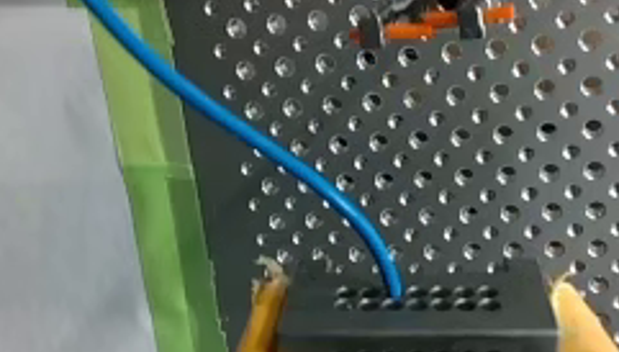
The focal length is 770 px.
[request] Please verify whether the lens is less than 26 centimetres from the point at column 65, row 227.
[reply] No.
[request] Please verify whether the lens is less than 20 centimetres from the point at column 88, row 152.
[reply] No.
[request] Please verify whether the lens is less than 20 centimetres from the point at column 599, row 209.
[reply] No.
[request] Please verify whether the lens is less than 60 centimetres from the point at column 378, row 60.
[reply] Yes.
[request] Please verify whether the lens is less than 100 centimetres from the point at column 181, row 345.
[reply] Yes.
